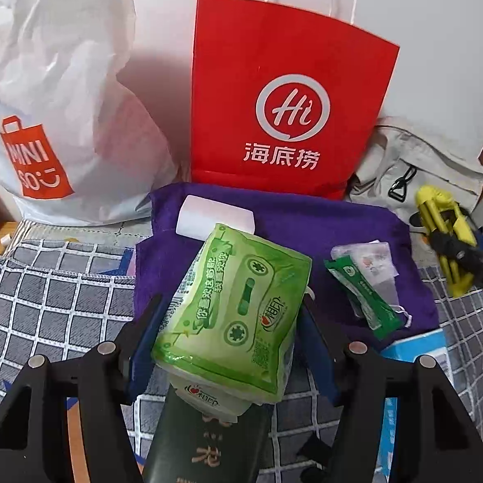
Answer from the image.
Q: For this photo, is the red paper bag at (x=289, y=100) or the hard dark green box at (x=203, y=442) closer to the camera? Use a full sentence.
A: Of the red paper bag at (x=289, y=100) and the hard dark green box at (x=203, y=442), the lower depth value goes to the hard dark green box.
